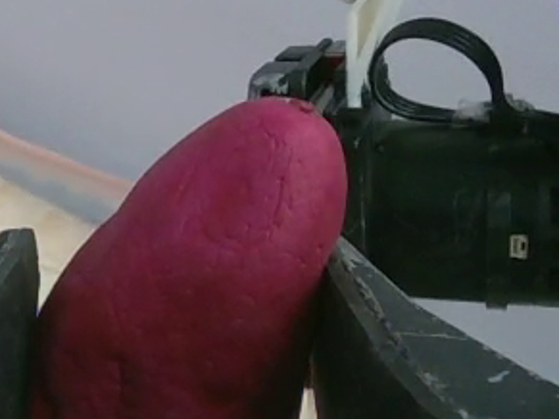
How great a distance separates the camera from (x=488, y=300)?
255mm

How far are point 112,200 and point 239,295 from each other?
678 millimetres

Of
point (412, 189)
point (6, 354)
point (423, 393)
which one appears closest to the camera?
point (423, 393)

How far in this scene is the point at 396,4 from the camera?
23.8 centimetres

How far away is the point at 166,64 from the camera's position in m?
0.713

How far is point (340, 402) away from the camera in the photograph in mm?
107

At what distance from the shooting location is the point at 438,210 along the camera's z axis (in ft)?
0.788

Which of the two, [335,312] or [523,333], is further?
[523,333]

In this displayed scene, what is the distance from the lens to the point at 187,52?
703 mm

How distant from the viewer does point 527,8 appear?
626mm

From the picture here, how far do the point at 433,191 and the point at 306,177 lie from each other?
0.123 meters

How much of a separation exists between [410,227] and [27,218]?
1.742 feet

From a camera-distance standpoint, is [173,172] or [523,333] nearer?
[173,172]

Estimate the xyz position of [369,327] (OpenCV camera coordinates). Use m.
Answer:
(0.010, 0.014, 0.101)

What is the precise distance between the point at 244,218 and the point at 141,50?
2.034ft

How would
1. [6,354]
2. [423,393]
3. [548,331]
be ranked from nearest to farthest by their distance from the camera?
[423,393] → [6,354] → [548,331]

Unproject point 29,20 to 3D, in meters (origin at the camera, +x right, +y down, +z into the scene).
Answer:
(-0.227, -0.171, 0.721)

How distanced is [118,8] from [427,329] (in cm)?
64.2

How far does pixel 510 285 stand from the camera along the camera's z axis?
24.7 centimetres

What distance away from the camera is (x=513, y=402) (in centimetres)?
8.0

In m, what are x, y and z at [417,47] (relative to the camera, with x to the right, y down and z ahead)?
(0.105, -0.127, 0.658)

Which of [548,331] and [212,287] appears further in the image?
[548,331]

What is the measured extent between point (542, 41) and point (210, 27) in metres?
0.257
